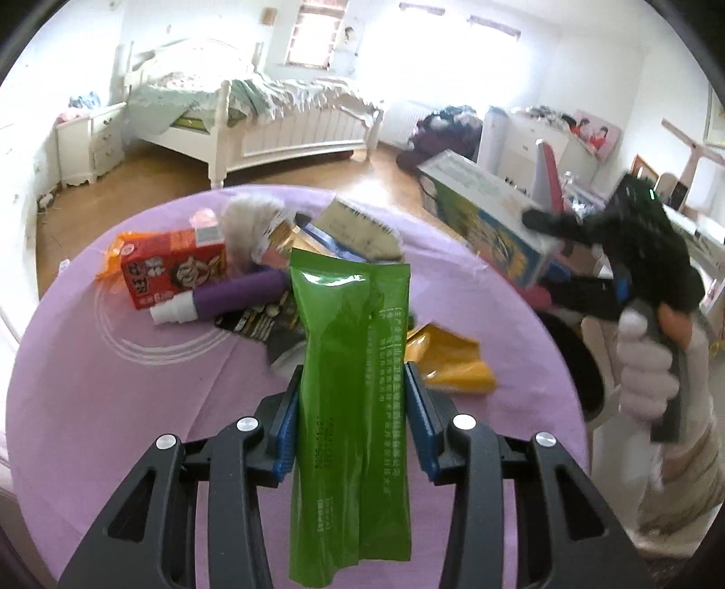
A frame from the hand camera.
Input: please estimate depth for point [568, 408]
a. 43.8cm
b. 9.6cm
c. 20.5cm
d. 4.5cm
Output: c
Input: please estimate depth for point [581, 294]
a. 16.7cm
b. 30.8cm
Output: a
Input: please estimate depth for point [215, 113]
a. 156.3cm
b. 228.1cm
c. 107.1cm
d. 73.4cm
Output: c
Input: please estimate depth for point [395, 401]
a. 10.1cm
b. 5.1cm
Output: a
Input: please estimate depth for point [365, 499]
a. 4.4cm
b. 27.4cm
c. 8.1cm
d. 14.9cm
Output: c
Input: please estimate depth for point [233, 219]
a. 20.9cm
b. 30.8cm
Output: a
